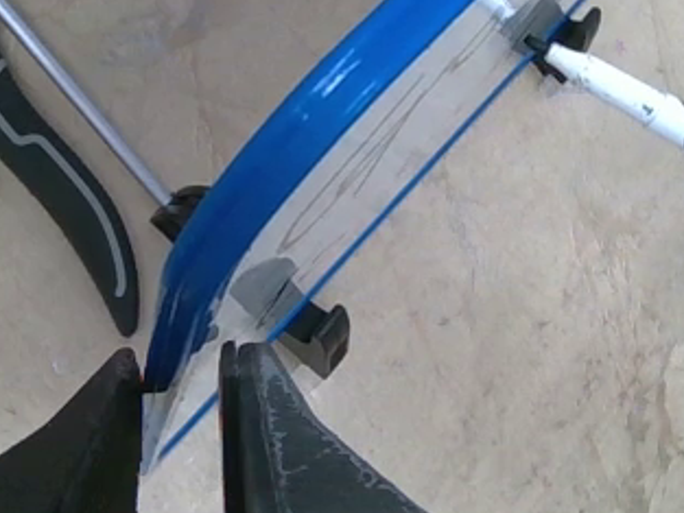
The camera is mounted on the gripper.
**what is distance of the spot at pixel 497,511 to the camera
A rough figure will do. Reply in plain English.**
About 35 cm from the camera.

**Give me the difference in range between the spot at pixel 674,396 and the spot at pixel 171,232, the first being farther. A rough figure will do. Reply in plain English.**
Just about 10 cm.

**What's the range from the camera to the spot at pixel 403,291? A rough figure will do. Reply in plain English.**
Around 33 cm.

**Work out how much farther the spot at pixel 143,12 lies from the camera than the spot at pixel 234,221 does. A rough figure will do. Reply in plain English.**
Around 21 cm deeper.

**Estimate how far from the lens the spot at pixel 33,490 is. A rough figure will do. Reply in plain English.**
The depth is 9 cm.

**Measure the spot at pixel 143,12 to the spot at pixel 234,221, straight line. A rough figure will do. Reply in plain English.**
Approximately 23 cm.

